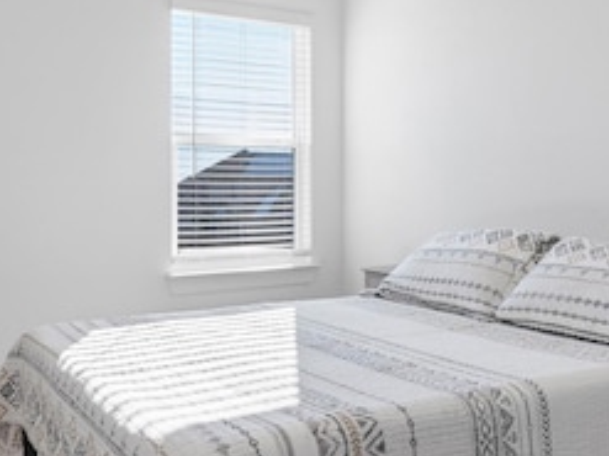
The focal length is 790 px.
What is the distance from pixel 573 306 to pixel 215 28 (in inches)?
102

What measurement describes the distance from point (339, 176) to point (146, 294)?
132cm

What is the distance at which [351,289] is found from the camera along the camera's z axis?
467 cm

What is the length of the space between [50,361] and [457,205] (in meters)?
2.15

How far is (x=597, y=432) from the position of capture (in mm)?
1900

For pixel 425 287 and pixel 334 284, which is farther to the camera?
pixel 334 284

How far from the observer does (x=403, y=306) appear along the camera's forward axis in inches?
119

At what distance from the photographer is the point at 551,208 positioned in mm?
3300

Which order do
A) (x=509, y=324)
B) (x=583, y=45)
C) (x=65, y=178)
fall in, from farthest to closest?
(x=65, y=178), (x=583, y=45), (x=509, y=324)

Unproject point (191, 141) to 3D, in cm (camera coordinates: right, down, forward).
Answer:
(-59, -46, 420)

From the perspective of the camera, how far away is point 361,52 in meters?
4.47

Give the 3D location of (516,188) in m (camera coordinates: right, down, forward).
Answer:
(0.94, -0.18, 3.47)

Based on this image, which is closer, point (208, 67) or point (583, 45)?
point (583, 45)

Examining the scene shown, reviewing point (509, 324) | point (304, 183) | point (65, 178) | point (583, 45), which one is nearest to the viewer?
point (509, 324)

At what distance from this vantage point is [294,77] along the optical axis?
4533 millimetres

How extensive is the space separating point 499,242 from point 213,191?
1.80m

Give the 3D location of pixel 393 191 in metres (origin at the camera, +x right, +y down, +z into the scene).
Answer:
(0.49, -0.20, 4.25)

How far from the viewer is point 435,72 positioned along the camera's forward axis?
12.9ft

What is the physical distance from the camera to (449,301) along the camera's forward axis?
2935 millimetres

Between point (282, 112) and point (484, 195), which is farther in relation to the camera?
point (282, 112)

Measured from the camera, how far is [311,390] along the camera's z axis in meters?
1.84

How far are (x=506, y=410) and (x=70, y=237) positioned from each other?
265 centimetres

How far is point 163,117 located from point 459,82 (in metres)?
1.51
